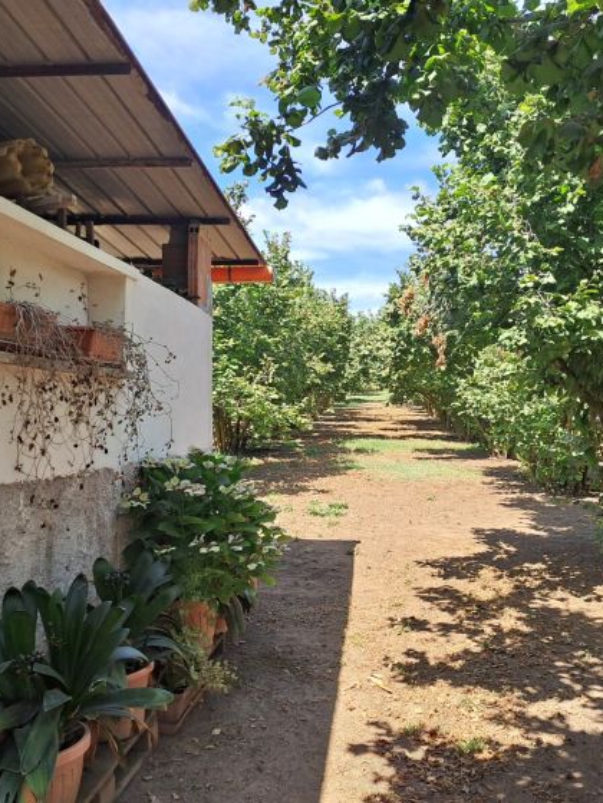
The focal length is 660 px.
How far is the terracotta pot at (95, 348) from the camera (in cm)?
336.7
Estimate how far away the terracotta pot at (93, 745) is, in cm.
302.3
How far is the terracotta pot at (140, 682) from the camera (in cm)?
332.8
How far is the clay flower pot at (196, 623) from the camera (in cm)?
420.7
